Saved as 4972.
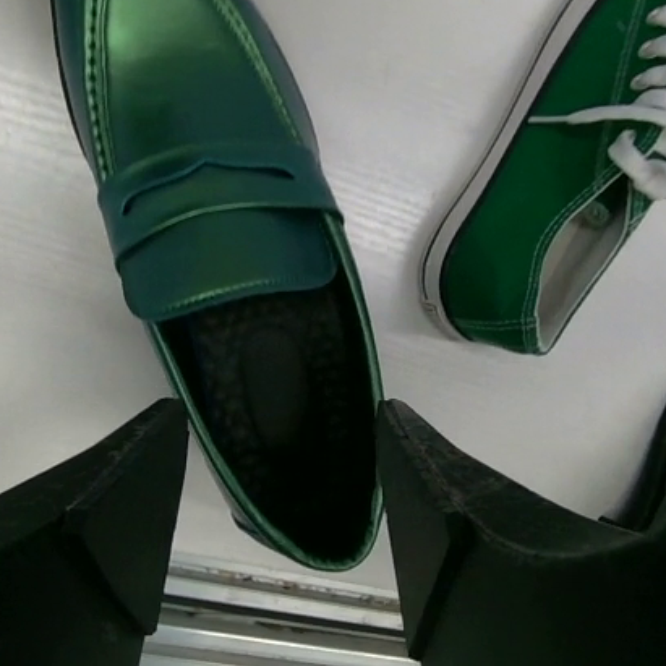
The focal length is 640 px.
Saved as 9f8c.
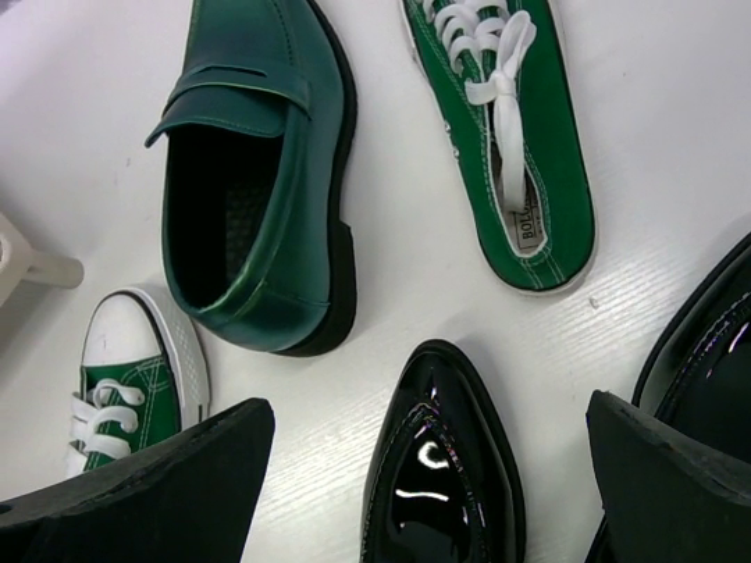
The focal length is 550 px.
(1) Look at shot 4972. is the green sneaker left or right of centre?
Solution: Right.
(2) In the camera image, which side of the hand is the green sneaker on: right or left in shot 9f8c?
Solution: Right.
